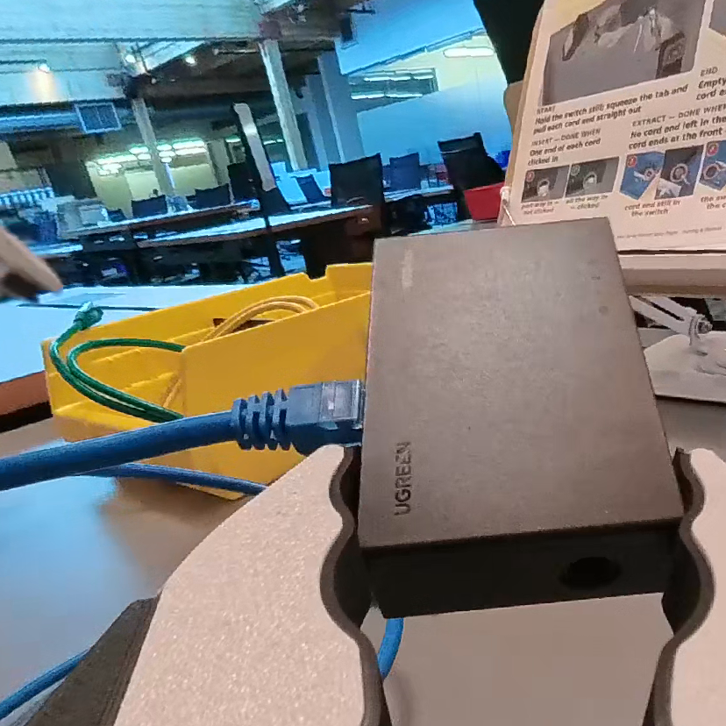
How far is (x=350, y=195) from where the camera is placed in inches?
183.43

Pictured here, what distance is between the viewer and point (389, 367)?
13.8 cm

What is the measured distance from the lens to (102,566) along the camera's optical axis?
0.431m

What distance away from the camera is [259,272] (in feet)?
14.479

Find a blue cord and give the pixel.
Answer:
(304,412)

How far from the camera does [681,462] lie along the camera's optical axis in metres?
0.110

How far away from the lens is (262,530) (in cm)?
10.5

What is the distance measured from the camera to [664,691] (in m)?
0.067

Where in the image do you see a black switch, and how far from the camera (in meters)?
[495, 366], 0.133 meters

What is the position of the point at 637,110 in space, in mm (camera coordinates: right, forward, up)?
(183, 470, 161)

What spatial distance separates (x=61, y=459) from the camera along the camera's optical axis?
0.518 feet
